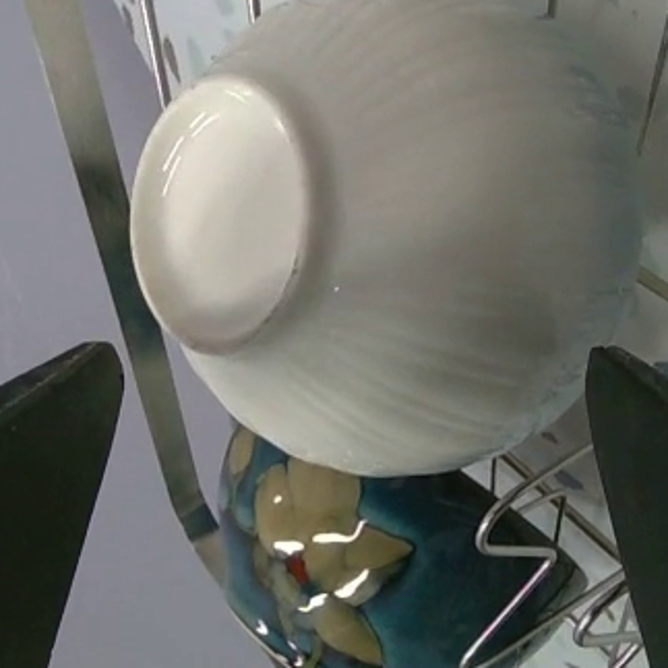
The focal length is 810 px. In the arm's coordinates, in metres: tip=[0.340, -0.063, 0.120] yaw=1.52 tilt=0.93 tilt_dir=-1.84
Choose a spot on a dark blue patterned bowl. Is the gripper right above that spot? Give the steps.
Dark blue patterned bowl: at (358, 578)
Going straight down, the gripper lands at: (353, 356)
Gap right in the picture ≈ -0.004 m
Gap up in the picture ≈ -0.088 m
Picture right, in the arm's axes = (cos(yaw), sin(yaw)) = (cos(1.52), sin(1.52)) = (0.051, 0.999)
Picture up, in the arm's axes = (-sin(yaw), cos(yaw)) = (-0.999, 0.051)
Move = gap right × picture right + gap up × picture up = -0.004 × (0.051, 0.999) + (-0.088) × (-0.999, 0.051) = (0.088, -0.008) m
New position = tip + move = (0.340, -0.063) + (0.088, -0.008) = (0.428, -0.071) m
Distance to move = √(0.088² + (-0.008)²) = 0.088 m
Lined up (within 0.02 m)? 0.088 ≥ 0.02, so no
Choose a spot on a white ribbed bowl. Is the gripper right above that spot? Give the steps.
White ribbed bowl: at (387, 216)
Going straight down, the gripper lands at: (353, 356)
Gap right in the picture ≈ -0.003 m
Gap up in the picture ≈ 0.026 m
Picture right, in the arm's axes = (cos(yaw), sin(yaw)) = (cos(1.52), sin(1.52)) = (0.051, 0.999)
Picture up, in the arm's axes = (-sin(yaw), cos(yaw)) = (-0.999, 0.051)
Move = gap right × picture right + gap up × picture up = -0.003 × (0.051, 0.999) + 0.026 × (-0.999, 0.051) = (-0.026, -0.002) m
New position = tip + move = (0.340, -0.063) + (-0.026, -0.002) = (0.314, -0.065) m
Distance to move = √((-0.026)² + (-0.002)²) = 0.026 m
Lined up (within 0.02 m)? 0.026 ≥ 0.02, so no
